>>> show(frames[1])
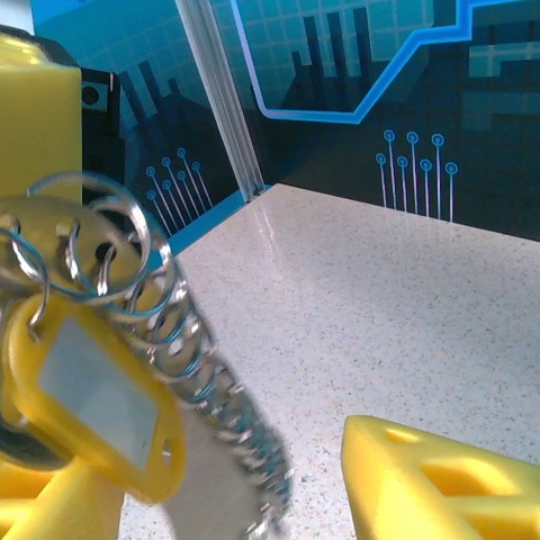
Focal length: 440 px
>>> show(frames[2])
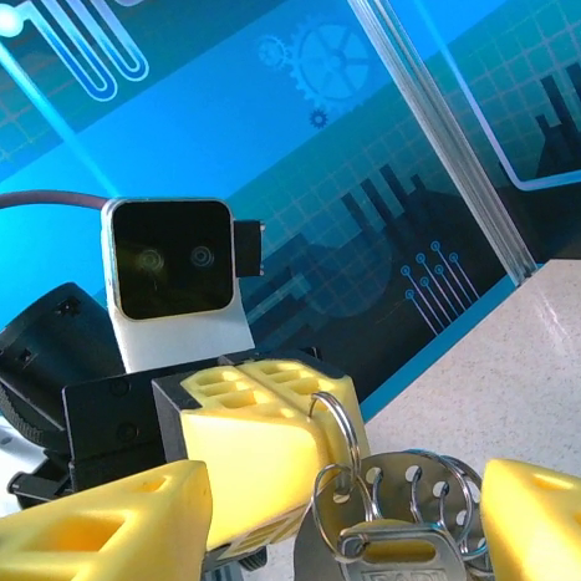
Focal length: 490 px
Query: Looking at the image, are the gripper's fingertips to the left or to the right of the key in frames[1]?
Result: right
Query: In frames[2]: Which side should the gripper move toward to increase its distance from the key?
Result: left
